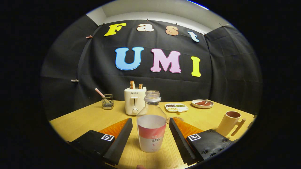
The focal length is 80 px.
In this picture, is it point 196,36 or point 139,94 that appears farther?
point 196,36

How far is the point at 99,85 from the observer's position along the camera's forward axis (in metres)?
0.650

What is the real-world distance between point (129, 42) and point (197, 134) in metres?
0.925

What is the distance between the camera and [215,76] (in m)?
0.869

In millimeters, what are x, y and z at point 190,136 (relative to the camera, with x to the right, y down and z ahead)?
(44, 66, 65)

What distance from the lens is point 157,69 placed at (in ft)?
2.449

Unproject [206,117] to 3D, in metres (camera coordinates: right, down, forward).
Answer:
(0.299, 0.194, 0.330)

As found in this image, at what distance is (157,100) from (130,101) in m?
0.264

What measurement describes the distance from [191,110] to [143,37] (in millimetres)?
943

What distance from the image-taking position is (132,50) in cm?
69.2

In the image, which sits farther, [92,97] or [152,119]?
[92,97]

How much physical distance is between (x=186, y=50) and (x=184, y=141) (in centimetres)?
103.0

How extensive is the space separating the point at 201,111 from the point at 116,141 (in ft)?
1.737

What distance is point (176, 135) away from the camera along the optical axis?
0.086m

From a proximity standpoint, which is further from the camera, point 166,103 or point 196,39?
point 196,39

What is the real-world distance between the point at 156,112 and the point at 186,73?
81.1 centimetres

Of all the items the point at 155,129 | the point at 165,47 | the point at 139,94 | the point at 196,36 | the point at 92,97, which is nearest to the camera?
the point at 155,129

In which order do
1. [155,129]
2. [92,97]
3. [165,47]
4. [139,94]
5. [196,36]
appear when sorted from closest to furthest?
[155,129] → [139,94] → [92,97] → [165,47] → [196,36]

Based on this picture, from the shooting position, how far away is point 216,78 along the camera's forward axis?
0.856 metres

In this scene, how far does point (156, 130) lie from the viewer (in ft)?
0.398

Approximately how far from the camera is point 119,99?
69.6 cm

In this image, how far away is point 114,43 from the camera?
0.644 meters

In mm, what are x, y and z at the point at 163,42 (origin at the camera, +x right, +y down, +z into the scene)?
(118, -591, 746)
